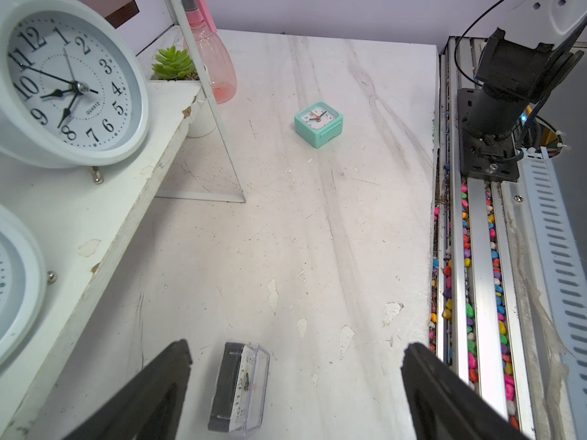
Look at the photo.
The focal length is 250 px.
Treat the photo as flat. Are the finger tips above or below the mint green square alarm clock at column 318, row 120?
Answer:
below
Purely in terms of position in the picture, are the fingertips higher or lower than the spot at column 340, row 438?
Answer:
higher
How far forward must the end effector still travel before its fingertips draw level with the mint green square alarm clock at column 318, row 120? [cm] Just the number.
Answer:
37.0
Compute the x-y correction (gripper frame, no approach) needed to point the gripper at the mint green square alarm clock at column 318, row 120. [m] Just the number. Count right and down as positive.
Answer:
[0.031, -0.036]
